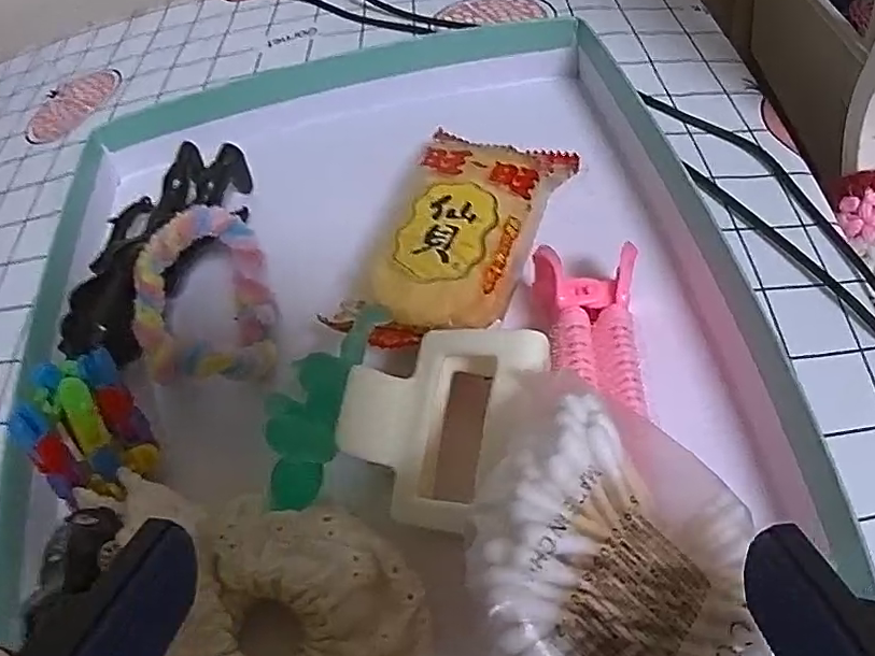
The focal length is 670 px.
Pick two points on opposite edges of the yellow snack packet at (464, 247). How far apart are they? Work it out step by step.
Physical size ≈ 4.3 cm
Opposite edges: (397, 207), (515, 278)
Apparent size = sqrt((515 - 397)^2 + (278 - 207)^2) = 138 px
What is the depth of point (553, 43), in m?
0.267
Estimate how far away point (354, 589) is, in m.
0.148
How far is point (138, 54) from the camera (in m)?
0.355
